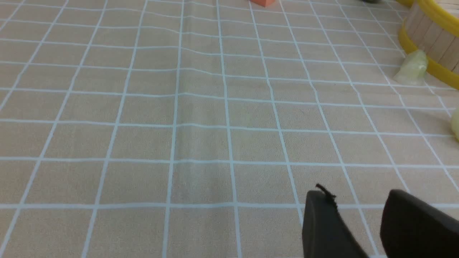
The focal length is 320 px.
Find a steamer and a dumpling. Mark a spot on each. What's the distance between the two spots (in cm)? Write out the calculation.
Steamer: at (430, 32), depth ≈ 38.7 cm
Dumpling: at (412, 68), depth ≈ 38.3 cm
Gap in the image plane ≈ 5.0 cm
Depth gap = 38.7 - 38.3 = 0.4 cm
Distance = √(gap in the image plane² + depth gap²) = √(5.0² + 0.4²) = 5.0 cm
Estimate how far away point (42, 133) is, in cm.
25.9
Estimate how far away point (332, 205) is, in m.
0.102
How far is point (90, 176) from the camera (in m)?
0.237
